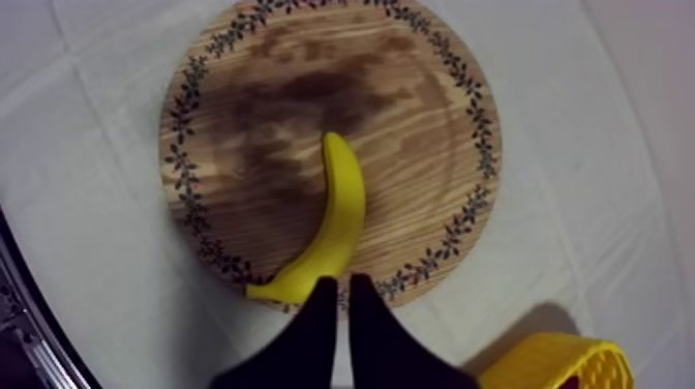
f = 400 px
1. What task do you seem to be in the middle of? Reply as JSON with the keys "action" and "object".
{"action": "picking up or placing", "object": "banana"}
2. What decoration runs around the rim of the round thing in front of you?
A dark, leafy vine pattern runs around its rim.
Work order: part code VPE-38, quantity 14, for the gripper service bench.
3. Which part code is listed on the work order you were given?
VPE-38
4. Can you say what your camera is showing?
My dark gripper fingers are next to a yellow banana on a round wooden board, which sits on a whitish surface with part of a yellow container at the lower right.
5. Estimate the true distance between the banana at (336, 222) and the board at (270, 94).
122 mm
